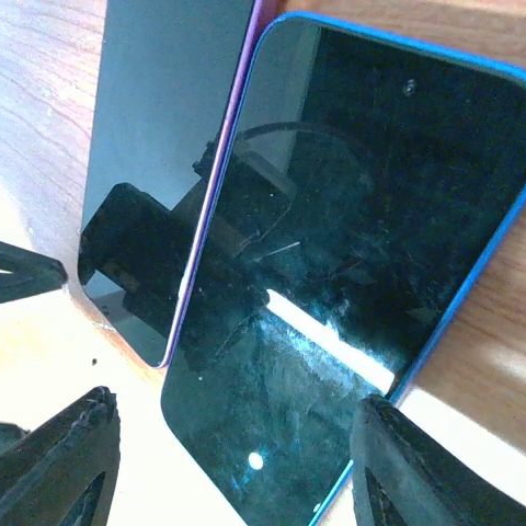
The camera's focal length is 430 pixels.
- How far in front of the tool tip does the blue phone at pixel (388, 156) sit along the tool axis, ignoring sideways offset?
- 20 millimetres
- Sideways move to line up with the blue phone at pixel (388, 156), please.
a. left 31 millimetres b. right 31 millimetres
- b
